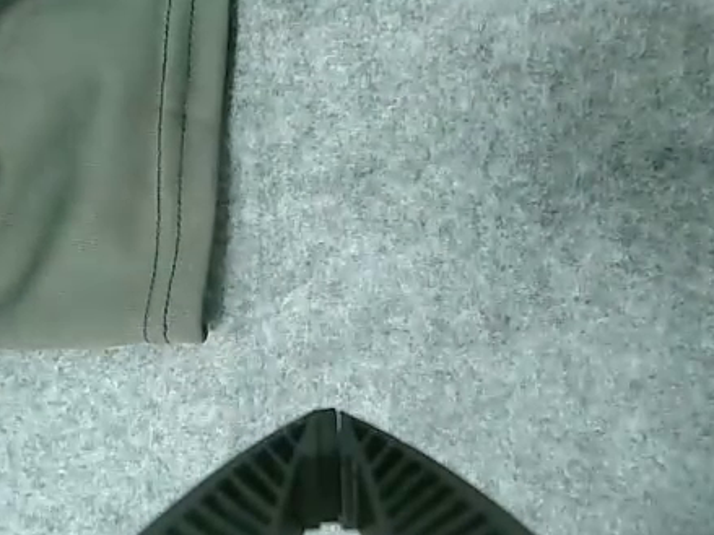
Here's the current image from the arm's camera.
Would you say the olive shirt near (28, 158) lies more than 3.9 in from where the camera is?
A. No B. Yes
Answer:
B.
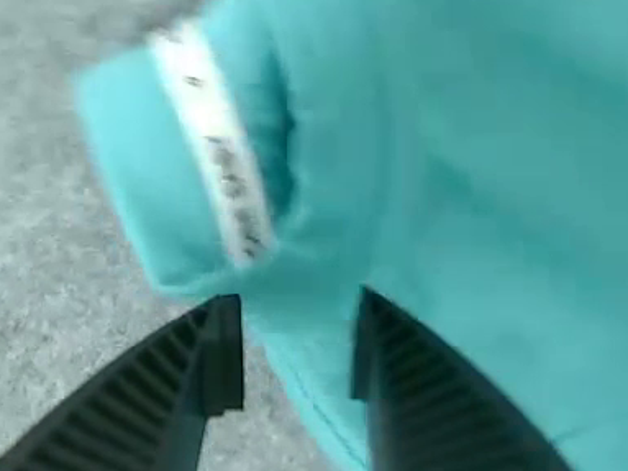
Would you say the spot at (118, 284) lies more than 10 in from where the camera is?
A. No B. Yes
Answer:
A.
